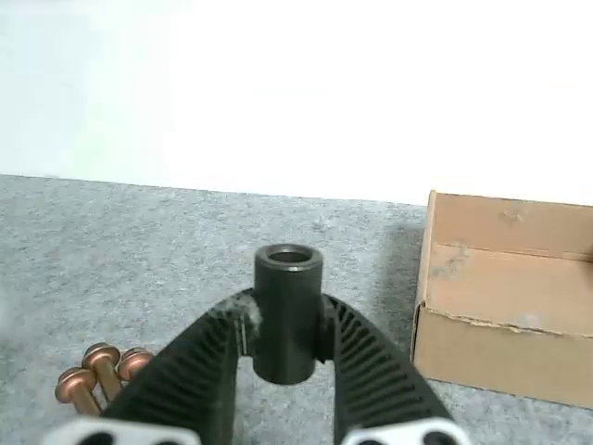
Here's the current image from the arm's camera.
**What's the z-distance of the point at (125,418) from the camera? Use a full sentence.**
In this image, the depth of the point at (125,418) is roughly 7.3 cm.

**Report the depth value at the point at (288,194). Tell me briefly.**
The scene depth at the point at (288,194) is 49.9 cm.

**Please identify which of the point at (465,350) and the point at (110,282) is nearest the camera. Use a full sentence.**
Between the point at (110,282) and the point at (465,350), the nearer to the camera turns out to be the point at (465,350).

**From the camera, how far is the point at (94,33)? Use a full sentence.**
In camera coordinates, the point at (94,33) has a depth of 46.6 cm.

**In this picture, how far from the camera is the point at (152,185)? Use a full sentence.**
By my estimate, the point at (152,185) is 52.2 cm from the camera.

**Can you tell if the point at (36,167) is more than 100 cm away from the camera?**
No

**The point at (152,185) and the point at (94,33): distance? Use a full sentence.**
As the crow flies, the point at (152,185) to the point at (94,33) is 17.9 cm.

